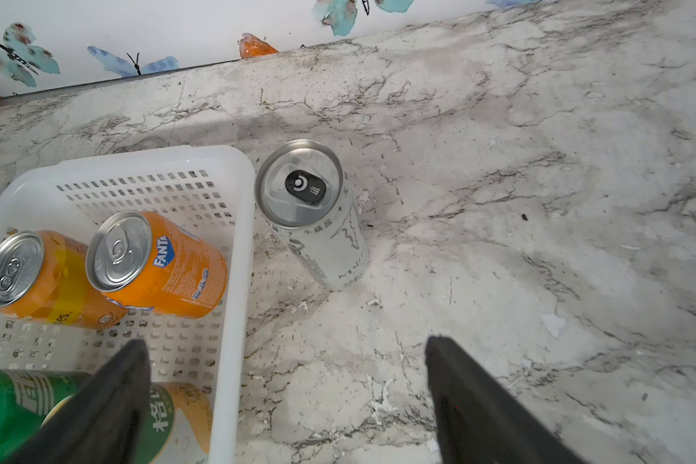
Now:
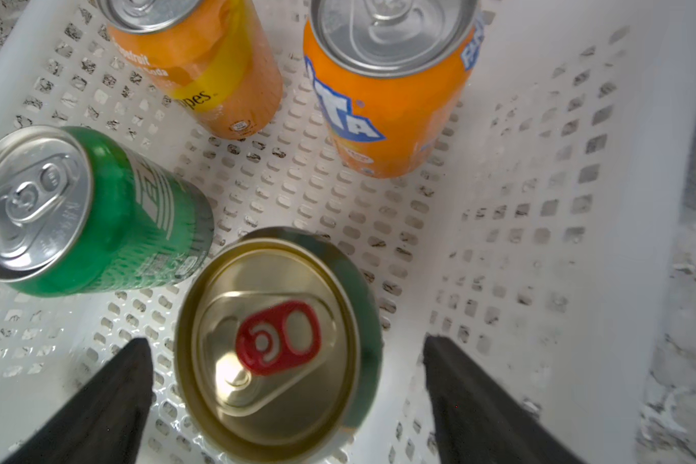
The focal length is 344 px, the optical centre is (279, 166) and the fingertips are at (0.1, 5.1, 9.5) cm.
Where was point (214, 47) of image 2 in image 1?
[54, 292]
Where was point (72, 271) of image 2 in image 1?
out of view
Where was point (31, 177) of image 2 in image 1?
out of view
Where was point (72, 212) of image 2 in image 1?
out of view
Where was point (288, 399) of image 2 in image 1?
out of view
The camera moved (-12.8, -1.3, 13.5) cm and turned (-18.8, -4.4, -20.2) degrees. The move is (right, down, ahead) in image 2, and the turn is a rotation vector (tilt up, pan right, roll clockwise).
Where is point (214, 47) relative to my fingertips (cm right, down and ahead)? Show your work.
Same point in image 1: (54, 292)
Lens distortion: small
Without the rotation = (54, 292) rotated by (18.8, 4.4, 20.2) degrees = (87, 100)
Shift in x = 87 - 214 = -127 px
Pixels from centre = 87 - 279 = -192 px
Depth = (focal length * move right - pixels from centre * move ahead) / shift = (344 * (-12.8) - (-192) * 13.5) / (-127) = (-4403.2 - (-2592)) / (-127) = -1811.2 / (-127) = 14.3 cm
Right of the camera ≈ -2.7 cm
Down from the camera ≈ -4.6 cm
Offset = (right, down, depth) - fingertips = (-2.7, -4.6, 14.3) - (0.1, 5.1, 9.5) = (-2.8, -9.7, 4.8) cm
Between the fingers? no
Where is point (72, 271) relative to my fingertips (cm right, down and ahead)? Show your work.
Same point in image 1: out of view, so can't triangulate
Depth by eye ≈ 12.5 cm
Right of the camera ≈ -7.6 cm
Down from the camera ≈ 3.6 cm
Offset = (right, down, depth) - fingertips = (-7.6, 3.6, 12.5) - (0.1, 5.1, 9.5) = (-7.7, -1.5, 3.0) cm
Between the fingers? no
